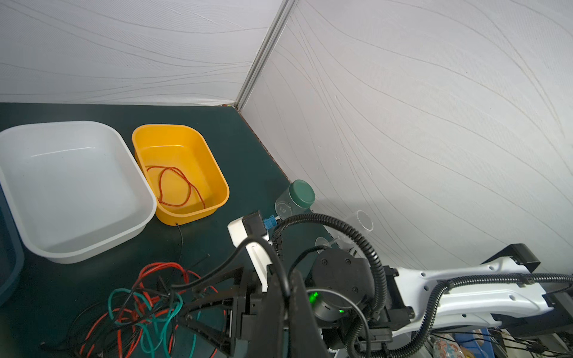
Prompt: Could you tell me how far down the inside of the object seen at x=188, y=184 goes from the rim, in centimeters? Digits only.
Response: 6.1

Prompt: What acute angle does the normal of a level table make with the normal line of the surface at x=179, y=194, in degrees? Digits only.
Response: 1

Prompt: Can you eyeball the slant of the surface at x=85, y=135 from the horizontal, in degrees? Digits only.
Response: 80

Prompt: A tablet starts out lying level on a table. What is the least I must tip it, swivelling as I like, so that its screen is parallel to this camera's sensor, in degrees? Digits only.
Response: 53

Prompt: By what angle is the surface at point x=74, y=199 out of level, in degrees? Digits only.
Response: 1

